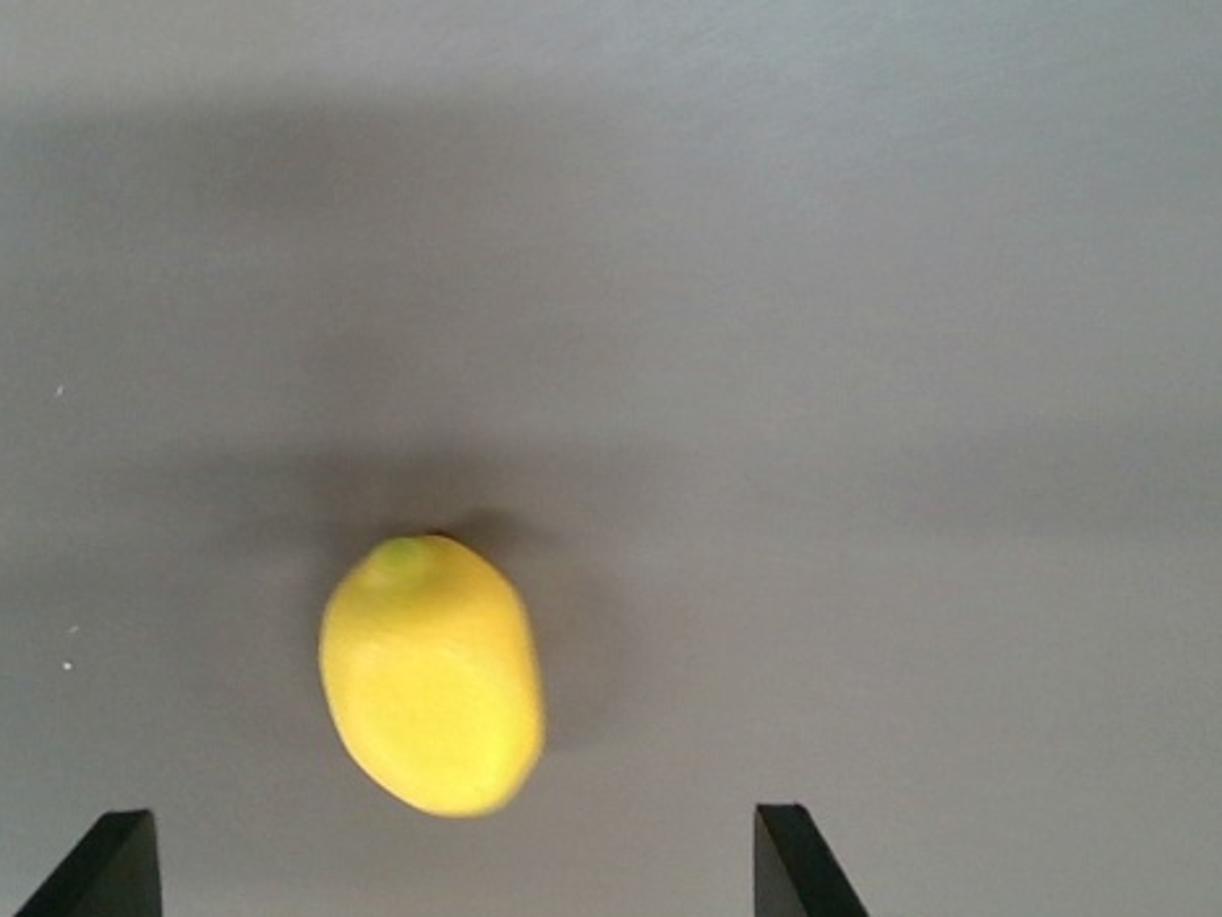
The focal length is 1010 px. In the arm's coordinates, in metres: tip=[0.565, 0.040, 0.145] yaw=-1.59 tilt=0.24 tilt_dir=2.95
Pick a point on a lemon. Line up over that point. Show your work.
Lemon: pixel (432, 675)
Where the gripper would land: (503, 477)
Error right in the image ~ -0.017 m
Error up in the image ~ -0.039 m
Image right, in the arm's axes = (cos(yaw), sin(yaw)) = (cos(-1.59), sin(-1.59)) = (-0.019, -1.000)
Image up, in the arm's axes = (-sin(yaw), cos(yaw)) = (1.000, -0.019)
Move = error right * image right + error up * image up = -0.017 * (-0.019, -1.000) + (-0.039) * (1.000, -0.019) = (-0.039, 0.018) m
New position = tip + move = (0.565, 0.040) + (-0.039, 0.018) = (0.526, 0.058) m
Length of the move = sqrt((-0.039)**2 + 0.018**2) = 0.043 m
Lined up before moving (within 0.02 m)? 0.043 >= 0.02, so no
